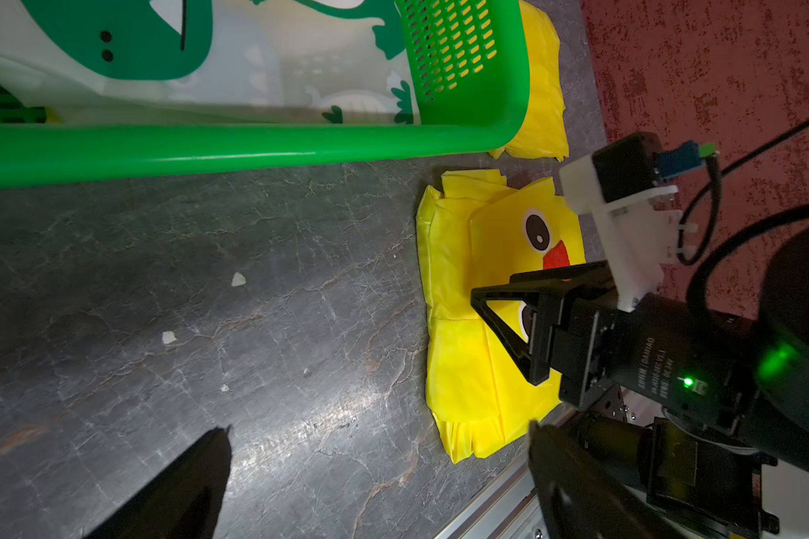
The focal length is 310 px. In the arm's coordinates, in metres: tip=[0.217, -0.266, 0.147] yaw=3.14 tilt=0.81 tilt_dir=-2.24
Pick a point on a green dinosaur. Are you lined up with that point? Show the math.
Green dinosaur: at (130, 34)
Going straight down, the gripper lands at: (269, 370)
Offset right in the image ≈ -0.080 m
Offset up in the image ≈ 0.151 m
Image right, in the arm's axes = (cos(yaw), sin(yaw)) = (cos(3.14), sin(3.14)) = (-1.000, 0.002)
Image up, in the arm's axes = (-sin(yaw), cos(yaw)) = (-0.002, -1.000)
Move = offset right · image right + offset up · image up = -0.080 · (-1.000, 0.002) + 0.151 · (-0.002, -1.000) = (0.080, -0.151) m
Target = tip + move = (0.217, -0.266) + (0.080, -0.151) = (0.297, -0.417) m
Length of the move = √(0.080² + (-0.151)²) = 0.171 m
Lined up (within 0.02 m)? 0.171 ≥ 0.02, so no
